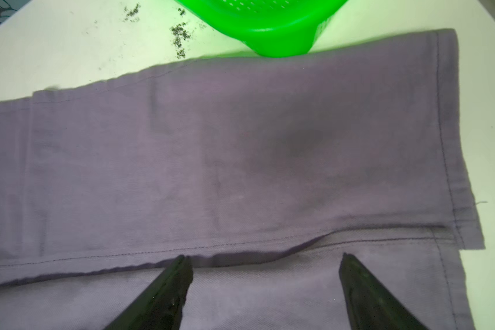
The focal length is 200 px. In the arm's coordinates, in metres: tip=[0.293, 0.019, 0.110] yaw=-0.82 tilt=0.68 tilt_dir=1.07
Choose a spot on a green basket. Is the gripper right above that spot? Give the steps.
Green basket: at (276, 15)
Going straight down, the gripper lands at: (291, 228)
Error right in the picture ≈ 0.005 m, after correcting for the viewing angle (in raw pixels, the point is left of the landing spot)
Error up in the picture ≈ 0.131 m
Picture right, in the arm's axes = (cos(yaw), sin(yaw)) = (cos(-0.82), sin(-0.82)) = (0.682, -0.731)
Picture up, in the arm's axes = (-sin(yaw), cos(yaw)) = (0.731, 0.682)
Move = error right × picture right + error up × picture up = 0.005 × (0.682, -0.731) + 0.131 × (0.731, 0.682) = (0.099, 0.086) m
Goal = tip + move = (0.293, 0.019) + (0.099, 0.086) = (0.392, 0.105) m
Distance to move = √(0.099² + 0.086²) = 0.131 m
Lined up (within 0.02 m)? 0.131 ≥ 0.02, so no
